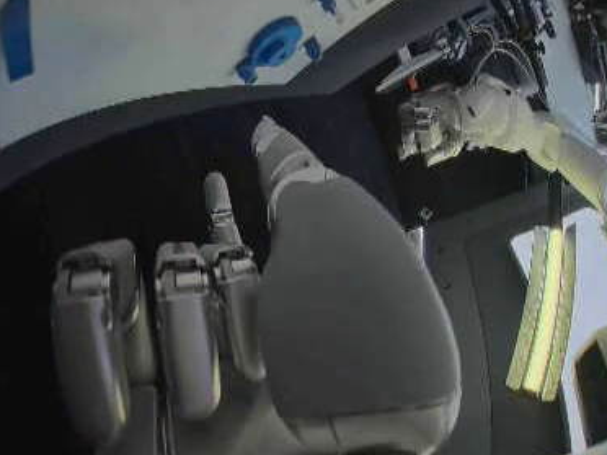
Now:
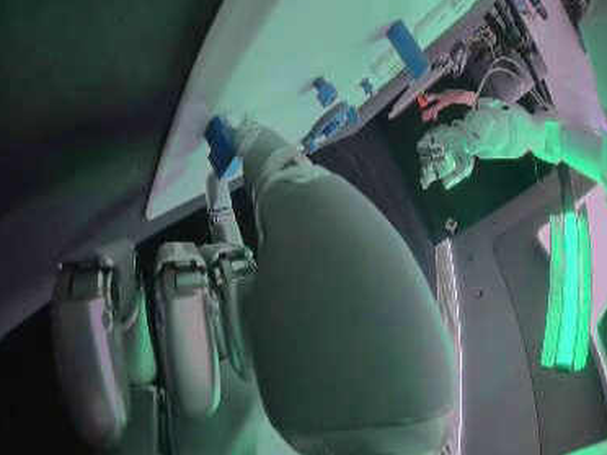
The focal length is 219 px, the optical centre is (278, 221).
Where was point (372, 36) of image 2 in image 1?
out of view
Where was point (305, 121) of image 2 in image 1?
[227, 29]
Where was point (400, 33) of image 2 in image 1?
out of view
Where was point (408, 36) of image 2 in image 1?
out of view
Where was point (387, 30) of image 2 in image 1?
out of view
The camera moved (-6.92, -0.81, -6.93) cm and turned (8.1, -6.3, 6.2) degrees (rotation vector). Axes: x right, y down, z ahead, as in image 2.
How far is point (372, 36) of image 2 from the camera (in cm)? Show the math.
In image 1: out of view, so can't triangulate
Depth ≈ 12.1 cm
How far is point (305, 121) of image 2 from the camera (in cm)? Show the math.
In image 1: (227, 29)
Lens distortion: too large to triangulate
Depth ≈ 24.5 cm
